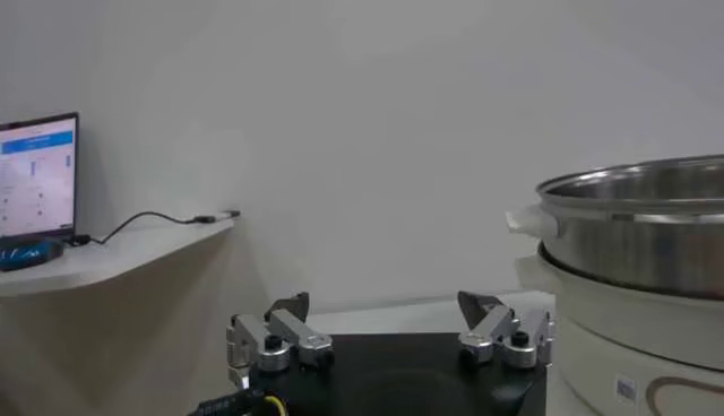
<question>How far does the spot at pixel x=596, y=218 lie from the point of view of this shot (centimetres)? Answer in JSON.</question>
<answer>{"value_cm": 31.4}</answer>
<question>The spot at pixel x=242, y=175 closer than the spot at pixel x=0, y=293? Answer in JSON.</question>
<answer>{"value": false}</answer>
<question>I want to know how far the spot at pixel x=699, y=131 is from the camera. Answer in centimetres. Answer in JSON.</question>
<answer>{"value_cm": 60.4}</answer>
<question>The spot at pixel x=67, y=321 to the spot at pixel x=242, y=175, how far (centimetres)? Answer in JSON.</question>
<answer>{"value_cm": 54.0}</answer>
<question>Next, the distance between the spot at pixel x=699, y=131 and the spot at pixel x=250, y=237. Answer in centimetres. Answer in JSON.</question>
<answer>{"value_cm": 80.7}</answer>
